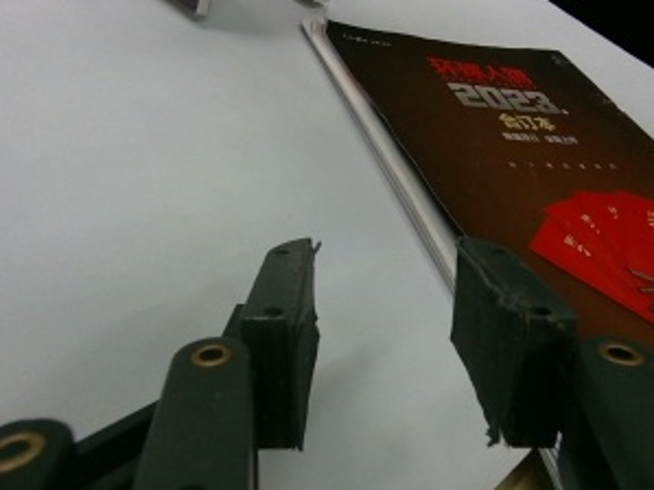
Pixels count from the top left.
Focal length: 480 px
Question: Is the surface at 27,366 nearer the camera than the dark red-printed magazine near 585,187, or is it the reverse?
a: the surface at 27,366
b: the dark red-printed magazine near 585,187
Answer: a

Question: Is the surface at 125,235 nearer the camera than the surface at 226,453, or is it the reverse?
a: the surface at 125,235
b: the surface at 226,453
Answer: b

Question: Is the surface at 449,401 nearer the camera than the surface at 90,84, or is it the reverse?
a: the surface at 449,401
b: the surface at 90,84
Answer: a

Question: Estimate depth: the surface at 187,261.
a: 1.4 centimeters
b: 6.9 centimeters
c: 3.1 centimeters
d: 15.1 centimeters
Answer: d

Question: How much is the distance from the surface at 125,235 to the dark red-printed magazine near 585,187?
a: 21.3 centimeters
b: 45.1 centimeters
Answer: a

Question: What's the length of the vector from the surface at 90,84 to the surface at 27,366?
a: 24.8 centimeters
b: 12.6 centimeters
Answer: b

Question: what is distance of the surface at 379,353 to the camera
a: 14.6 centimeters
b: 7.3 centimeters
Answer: a

